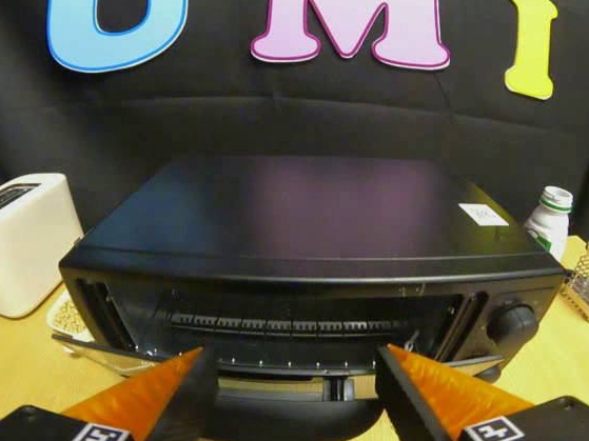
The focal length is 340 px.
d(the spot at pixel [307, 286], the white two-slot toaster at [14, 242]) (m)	0.374
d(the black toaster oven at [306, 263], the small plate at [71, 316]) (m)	0.330
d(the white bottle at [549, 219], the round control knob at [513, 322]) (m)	0.201
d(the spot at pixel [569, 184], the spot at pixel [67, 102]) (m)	1.171
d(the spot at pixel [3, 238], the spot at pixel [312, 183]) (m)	0.359
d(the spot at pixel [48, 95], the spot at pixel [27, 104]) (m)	0.057
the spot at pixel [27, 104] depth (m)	0.485
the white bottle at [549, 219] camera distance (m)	0.307
